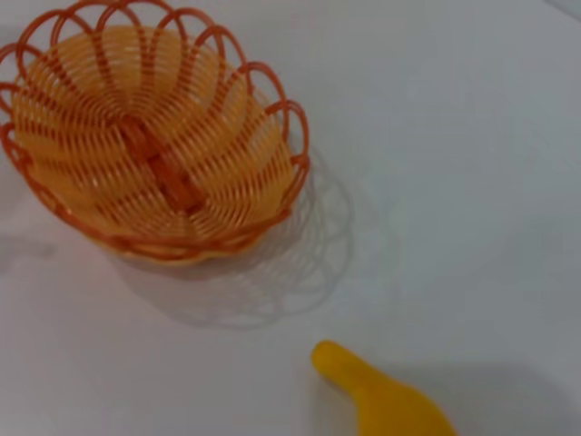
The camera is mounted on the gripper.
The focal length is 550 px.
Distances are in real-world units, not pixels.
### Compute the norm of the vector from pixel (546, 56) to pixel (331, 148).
168mm

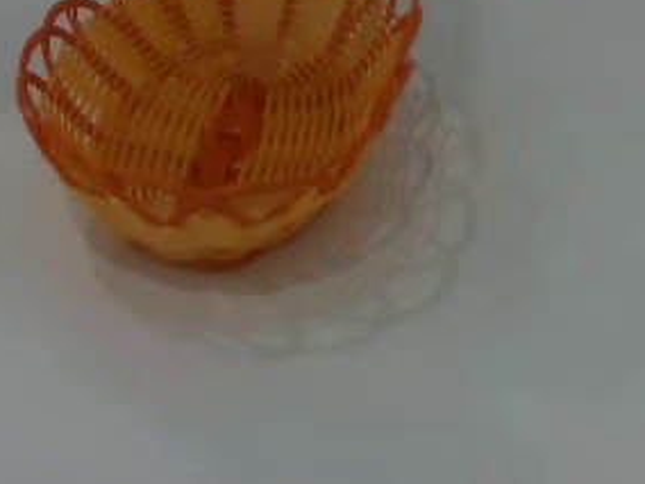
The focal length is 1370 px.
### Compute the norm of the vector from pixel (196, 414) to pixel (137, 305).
51mm

